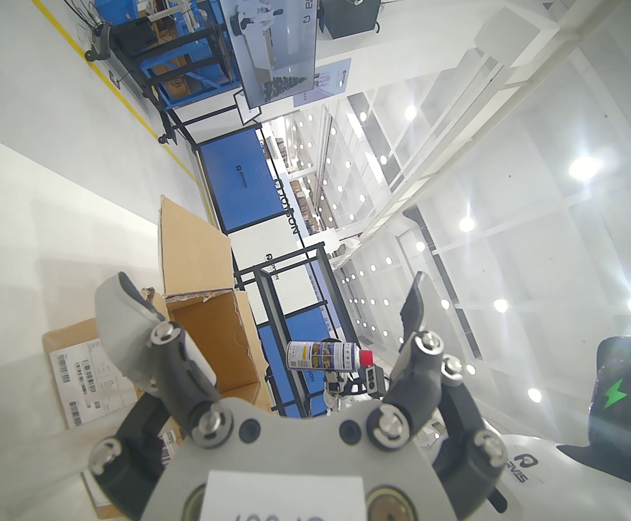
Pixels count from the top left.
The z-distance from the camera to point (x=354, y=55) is 311 cm.
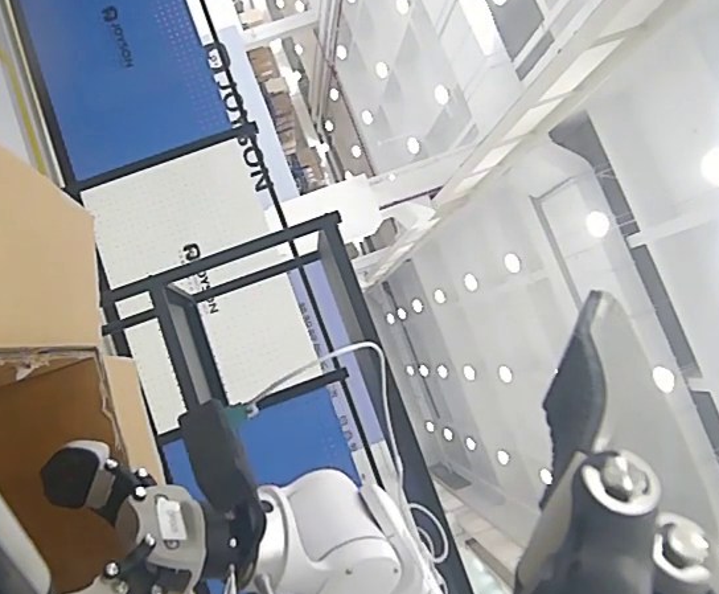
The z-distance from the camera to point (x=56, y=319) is 43 cm.
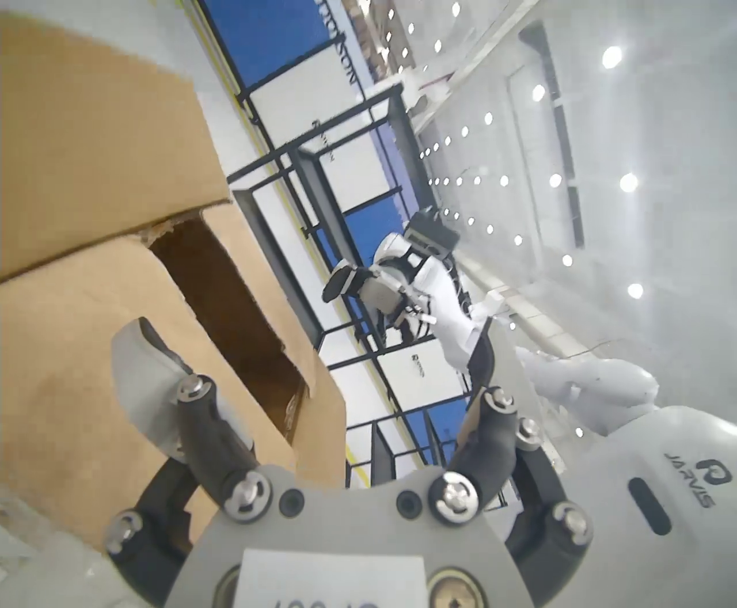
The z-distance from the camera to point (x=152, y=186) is 20 cm.
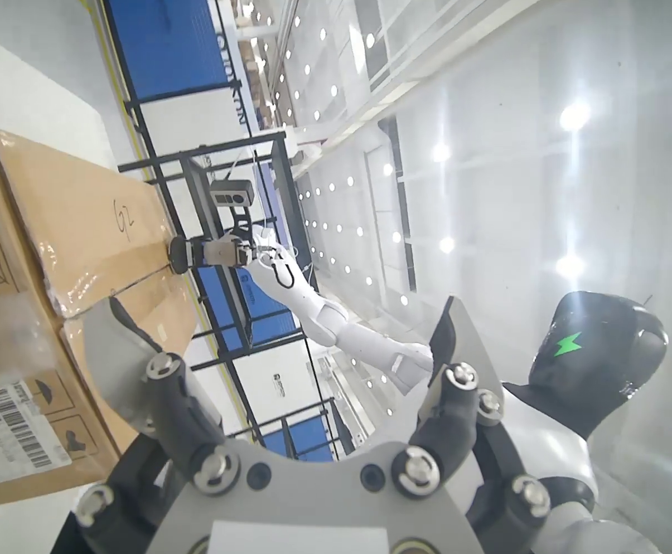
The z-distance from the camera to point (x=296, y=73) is 528 cm.
